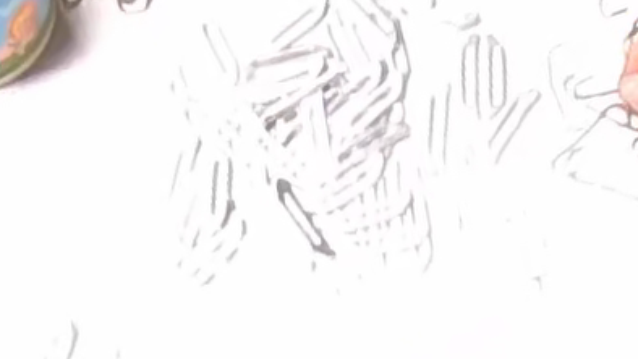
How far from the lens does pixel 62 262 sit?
42.8 cm

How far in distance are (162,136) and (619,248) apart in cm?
19.9

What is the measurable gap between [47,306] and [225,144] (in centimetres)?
10.1

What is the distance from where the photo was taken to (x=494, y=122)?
44.7 centimetres

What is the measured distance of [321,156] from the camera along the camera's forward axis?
440 mm

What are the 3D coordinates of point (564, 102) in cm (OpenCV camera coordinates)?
(10.7, -3.3, 44.9)

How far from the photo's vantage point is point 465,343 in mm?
421

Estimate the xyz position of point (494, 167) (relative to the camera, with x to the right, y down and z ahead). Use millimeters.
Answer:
(75, -5, 440)

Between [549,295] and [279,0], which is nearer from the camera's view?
[549,295]

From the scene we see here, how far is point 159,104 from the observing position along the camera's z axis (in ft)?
1.48

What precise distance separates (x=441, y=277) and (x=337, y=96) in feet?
0.30

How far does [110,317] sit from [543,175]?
0.19 meters

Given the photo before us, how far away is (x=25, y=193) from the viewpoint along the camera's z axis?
443 mm

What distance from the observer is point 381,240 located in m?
0.43

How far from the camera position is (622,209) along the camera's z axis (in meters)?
0.43

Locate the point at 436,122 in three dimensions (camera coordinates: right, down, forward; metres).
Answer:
(0.051, -0.025, 0.447)

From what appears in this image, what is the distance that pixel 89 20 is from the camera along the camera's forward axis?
0.47 meters

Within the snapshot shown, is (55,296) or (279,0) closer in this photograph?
(55,296)

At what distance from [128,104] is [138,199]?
4.5 centimetres

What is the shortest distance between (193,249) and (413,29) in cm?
14.0
